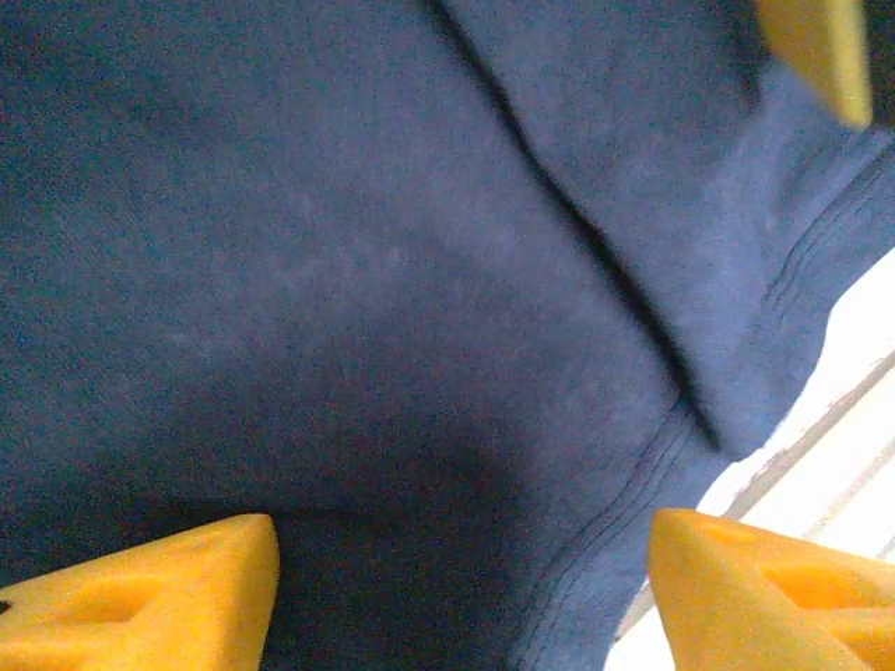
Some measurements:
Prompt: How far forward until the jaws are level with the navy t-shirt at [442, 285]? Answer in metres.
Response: Measured along the approach axis, the fingertips are short of the navy t-shirt at [442, 285] by 0.032 metres.

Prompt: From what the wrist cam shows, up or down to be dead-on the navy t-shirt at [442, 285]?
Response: Judging by the wrist camera, the tool tip reaches alignment with the navy t-shirt at [442, 285] by moving up.

